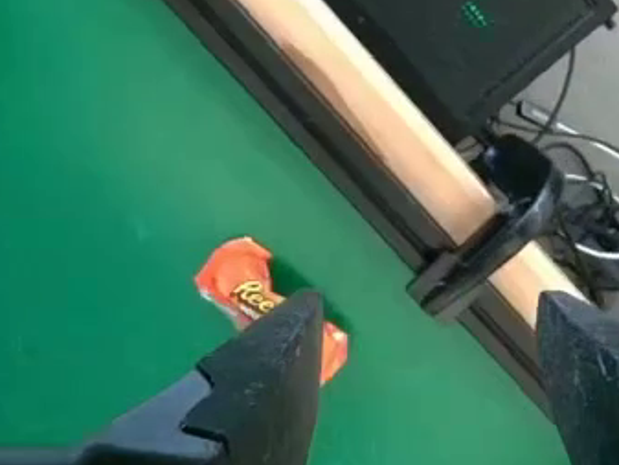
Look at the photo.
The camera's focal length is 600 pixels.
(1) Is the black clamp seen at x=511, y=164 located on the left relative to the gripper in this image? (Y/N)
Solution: N
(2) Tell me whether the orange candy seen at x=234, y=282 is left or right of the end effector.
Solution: My answer: left.
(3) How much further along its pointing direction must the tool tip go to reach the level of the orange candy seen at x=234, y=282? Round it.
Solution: About 14 cm along the axis.
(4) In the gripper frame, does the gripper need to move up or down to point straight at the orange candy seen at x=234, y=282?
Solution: It's down in the gripper's frame.
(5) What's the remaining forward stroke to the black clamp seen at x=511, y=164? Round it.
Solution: Approximately 18 cm.
